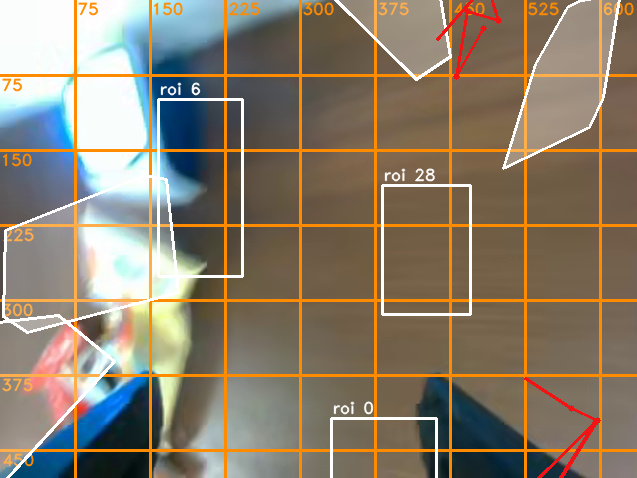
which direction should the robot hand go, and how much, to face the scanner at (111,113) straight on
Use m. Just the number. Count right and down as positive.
[-0.148, -0.017]
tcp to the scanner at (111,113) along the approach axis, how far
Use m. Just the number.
0.293
